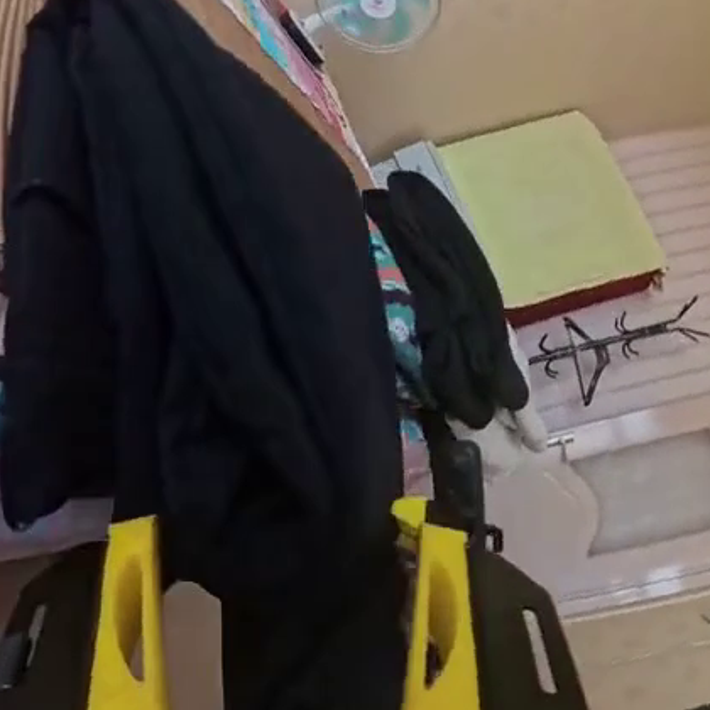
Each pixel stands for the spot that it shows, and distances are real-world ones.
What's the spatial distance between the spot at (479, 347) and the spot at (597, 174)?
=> Straight line: 2.062 metres.
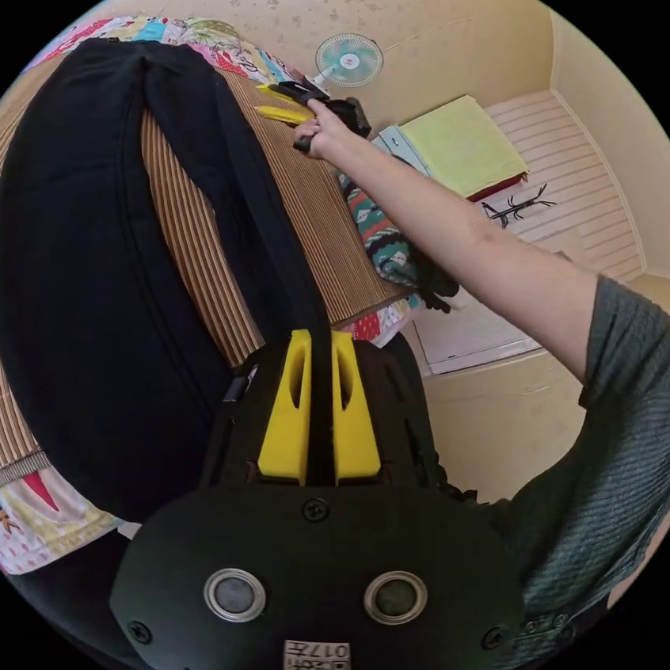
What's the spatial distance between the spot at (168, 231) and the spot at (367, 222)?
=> Straight line: 0.429 metres.
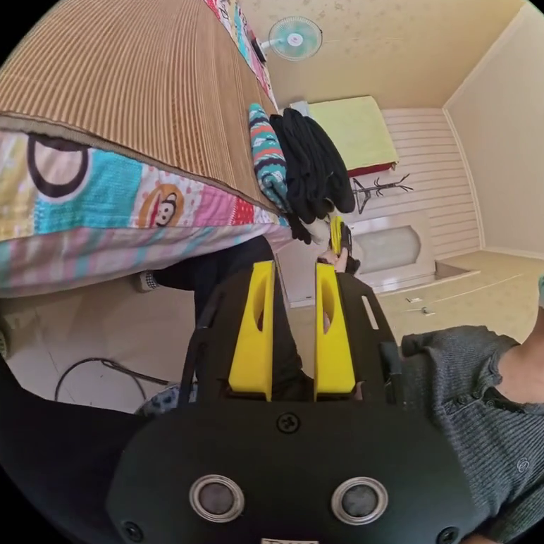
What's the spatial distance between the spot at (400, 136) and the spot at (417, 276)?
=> Straight line: 1.850 metres.
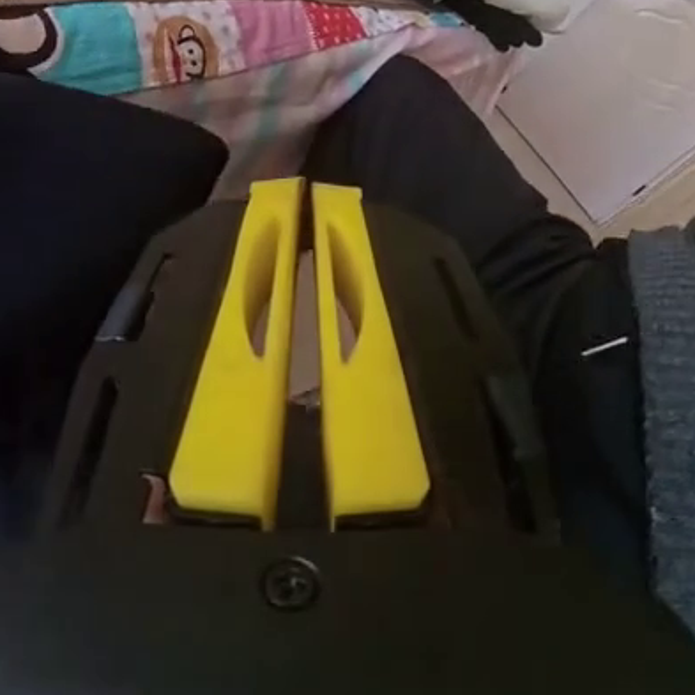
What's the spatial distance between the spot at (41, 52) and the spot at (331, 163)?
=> Straight line: 0.341 metres.
